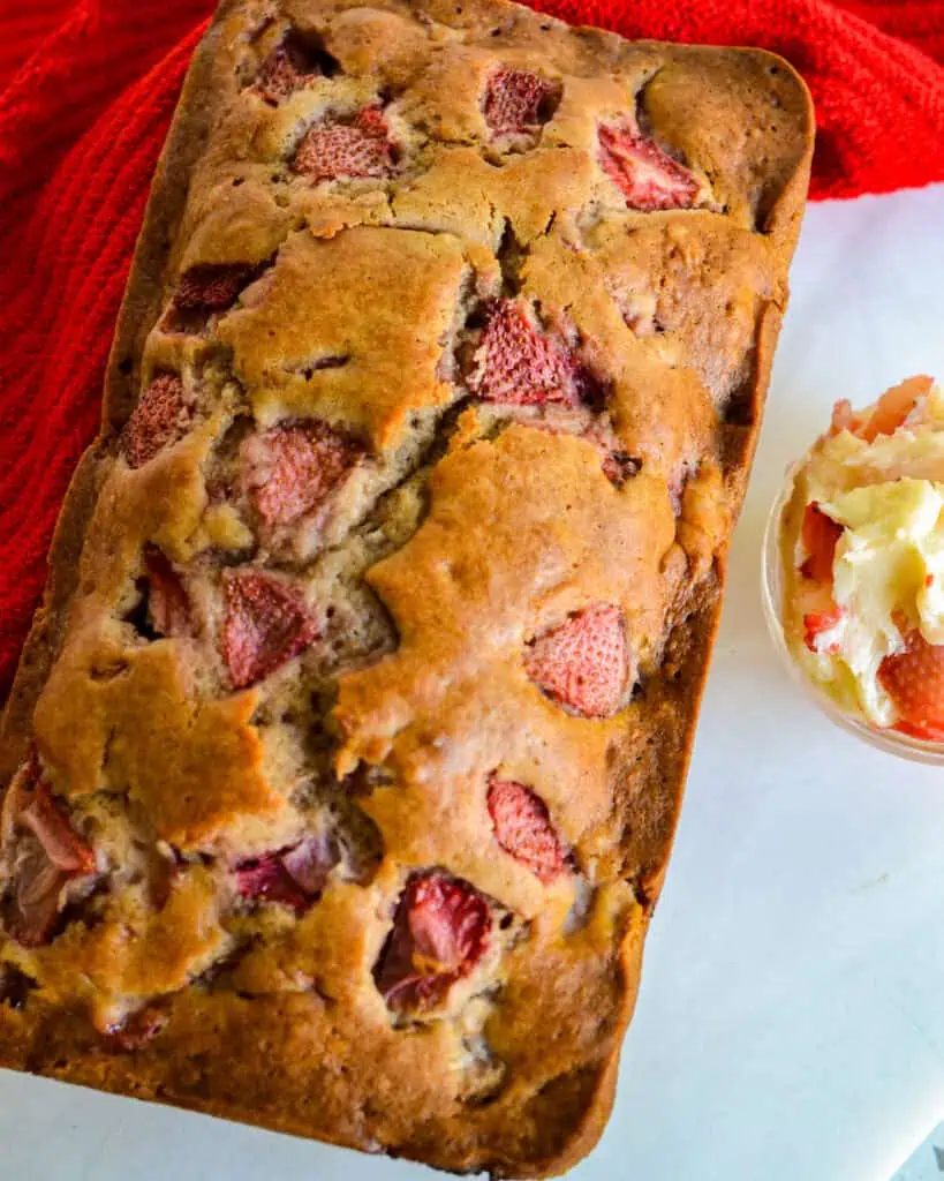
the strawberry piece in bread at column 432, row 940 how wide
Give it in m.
0.017 m.
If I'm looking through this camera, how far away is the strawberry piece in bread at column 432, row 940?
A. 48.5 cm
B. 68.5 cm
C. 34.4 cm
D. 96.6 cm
C
